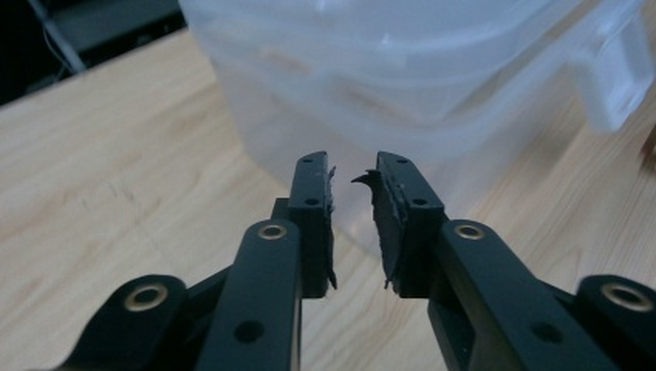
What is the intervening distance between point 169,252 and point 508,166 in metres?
0.237

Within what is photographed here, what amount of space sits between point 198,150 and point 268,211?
0.307ft

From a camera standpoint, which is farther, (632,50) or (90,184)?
(90,184)

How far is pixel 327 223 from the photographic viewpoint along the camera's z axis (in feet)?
0.280

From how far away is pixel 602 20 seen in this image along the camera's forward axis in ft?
0.555

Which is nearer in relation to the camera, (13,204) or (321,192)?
(321,192)

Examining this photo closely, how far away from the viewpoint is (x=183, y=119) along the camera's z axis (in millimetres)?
306

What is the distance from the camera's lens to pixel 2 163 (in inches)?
11.11

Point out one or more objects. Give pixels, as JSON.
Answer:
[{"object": "box wall", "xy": [387, 70]}]

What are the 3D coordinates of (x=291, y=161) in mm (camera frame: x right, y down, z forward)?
(-24, -16, 223)

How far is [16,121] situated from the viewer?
0.323m

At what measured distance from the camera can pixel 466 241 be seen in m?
0.072

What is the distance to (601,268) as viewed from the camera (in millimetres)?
185

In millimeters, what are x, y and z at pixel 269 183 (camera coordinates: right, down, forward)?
(-42, -2, 245)

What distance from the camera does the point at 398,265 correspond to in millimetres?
86

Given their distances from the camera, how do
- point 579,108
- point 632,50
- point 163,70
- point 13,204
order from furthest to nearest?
point 163,70, point 579,108, point 13,204, point 632,50

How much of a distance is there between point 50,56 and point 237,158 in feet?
5.750

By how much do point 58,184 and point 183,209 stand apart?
0.115 m
